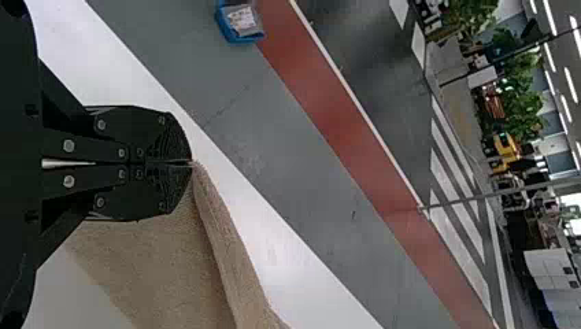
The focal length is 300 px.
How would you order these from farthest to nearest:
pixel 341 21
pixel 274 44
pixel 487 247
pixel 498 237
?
pixel 498 237 > pixel 487 247 > pixel 341 21 > pixel 274 44

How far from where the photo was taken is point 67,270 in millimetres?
290

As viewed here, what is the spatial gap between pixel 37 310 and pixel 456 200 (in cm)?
355.7

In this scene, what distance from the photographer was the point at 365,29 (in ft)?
13.25

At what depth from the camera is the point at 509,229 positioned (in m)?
7.07

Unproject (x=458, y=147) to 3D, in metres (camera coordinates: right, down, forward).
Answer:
(3.513, -0.333, 6.180)

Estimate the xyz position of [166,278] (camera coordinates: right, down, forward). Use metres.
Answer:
(-0.137, 0.128, 0.326)

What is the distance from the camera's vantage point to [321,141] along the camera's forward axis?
2.30 meters

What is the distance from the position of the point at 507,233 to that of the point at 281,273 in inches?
337.61

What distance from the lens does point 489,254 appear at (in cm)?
532.1

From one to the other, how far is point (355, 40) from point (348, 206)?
228.9 centimetres

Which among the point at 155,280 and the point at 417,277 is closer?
the point at 155,280

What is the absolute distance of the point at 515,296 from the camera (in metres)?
5.74

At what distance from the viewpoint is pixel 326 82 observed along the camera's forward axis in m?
2.68

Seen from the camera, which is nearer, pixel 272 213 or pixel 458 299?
pixel 272 213

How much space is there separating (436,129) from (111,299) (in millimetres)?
5772

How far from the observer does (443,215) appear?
404.5 cm

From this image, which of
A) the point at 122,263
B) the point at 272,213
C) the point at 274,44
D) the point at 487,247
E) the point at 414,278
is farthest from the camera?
the point at 487,247

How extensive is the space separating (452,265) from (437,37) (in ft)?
19.72

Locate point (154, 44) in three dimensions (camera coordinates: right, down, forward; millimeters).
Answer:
(-659, -574, 1424)

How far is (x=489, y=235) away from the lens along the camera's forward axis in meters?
5.85

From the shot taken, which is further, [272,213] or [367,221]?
[367,221]

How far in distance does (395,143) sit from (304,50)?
5.504 feet
